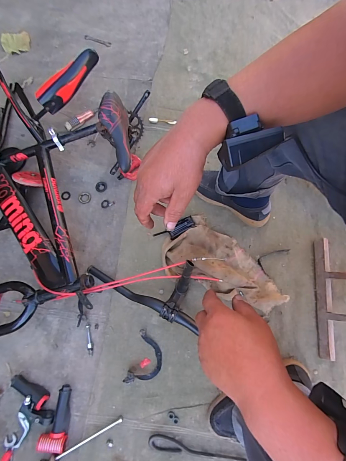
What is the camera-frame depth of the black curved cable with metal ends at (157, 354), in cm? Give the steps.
Edge pixels: (144, 330), (126, 383)
True size across the view ≈ 14.7 cm
Size in the image = √((144 - 126)² + (383 - 330)²) = 56 px
Focal length ≈ 250 px
Distance from the camera = focal length · true size / size in the image = 250 · 14.7 / 56 = 65.6 cm
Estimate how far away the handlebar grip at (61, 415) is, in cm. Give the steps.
Edge pixels: (68, 384), (41, 453)
True size across the view ≈ 17.8 cm
Size in the image = √((68 - 41)² + (453 - 384)²) = 74 px
Distance from the camera = focal length · true size / size in the image = 250 · 17.8 / 74 = 60.1 cm
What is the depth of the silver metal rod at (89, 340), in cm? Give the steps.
Edge pixels: (89, 324), (90, 355)
True size across the view ≈ 8.4 cm
Size in the image = √((90 - 89)² + (355 - 324)²) = 31 px
Distance from the camera = focal length · true size / size in the image = 250 · 8.4 / 31 = 67.7 cm
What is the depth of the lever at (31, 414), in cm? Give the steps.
Edge pixels: (15, 374), (15, 449)
True size across the view ≈ 18.4 cm
Size in the image = 449 - 374 = 75 px
Distance from the camera = focal length · true size / size in the image = 250 · 18.4 / 75 = 61.3 cm
